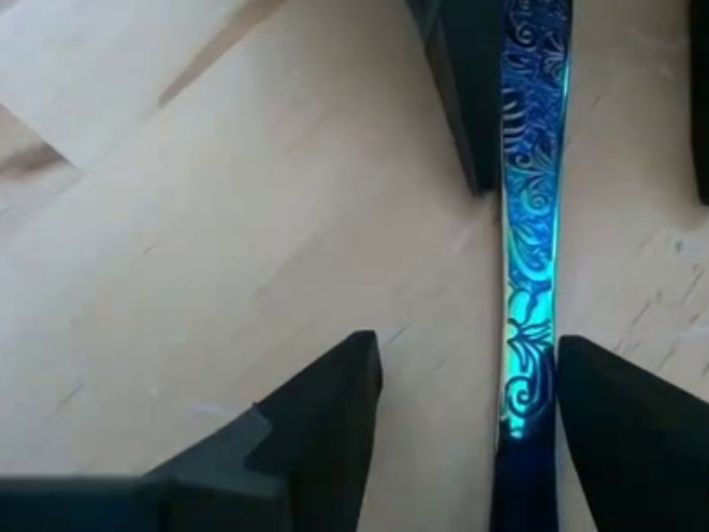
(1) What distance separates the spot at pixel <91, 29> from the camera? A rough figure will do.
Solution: Roughly 5 in from the viewpoint.
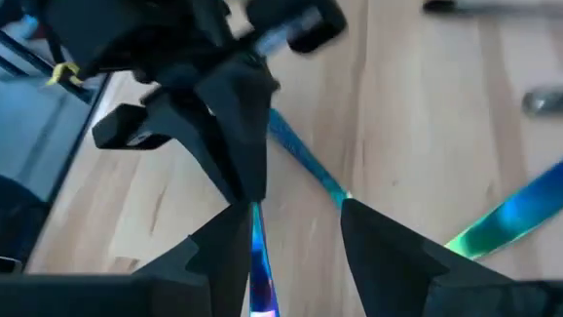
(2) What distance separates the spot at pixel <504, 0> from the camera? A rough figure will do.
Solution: Roughly 11 in from the viewpoint.
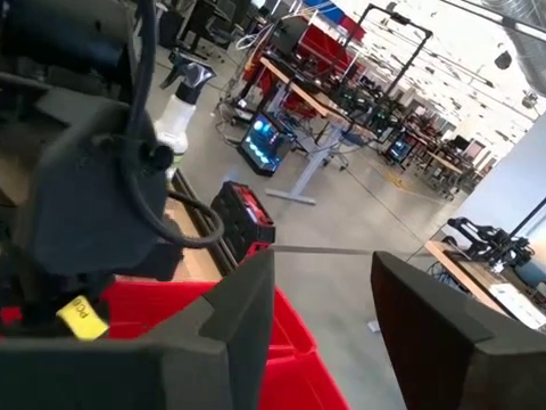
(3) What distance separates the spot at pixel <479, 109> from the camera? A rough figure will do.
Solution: Roughly 185 in from the viewpoint.
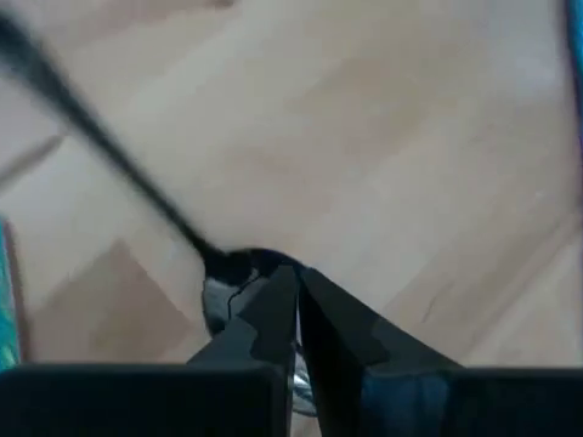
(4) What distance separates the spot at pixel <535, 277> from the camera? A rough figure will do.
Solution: Roughly 7 in from the viewpoint.
